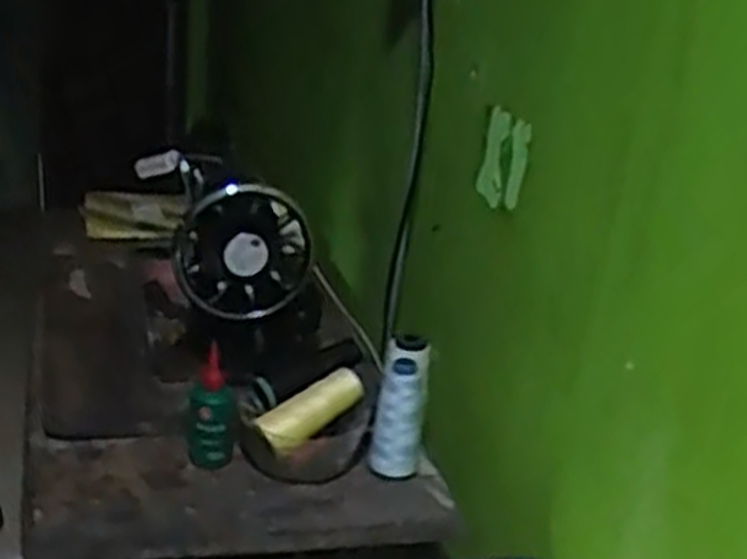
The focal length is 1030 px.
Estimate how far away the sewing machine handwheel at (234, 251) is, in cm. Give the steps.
Opposite edges: (173, 251), (312, 251)
Physical size ≈ 13.8 cm
Apparent size = 312 - 173 = 139 px
Distance = focal length · physical size / apparent size = 1030 · 13.8 / 139 = 102.3 cm
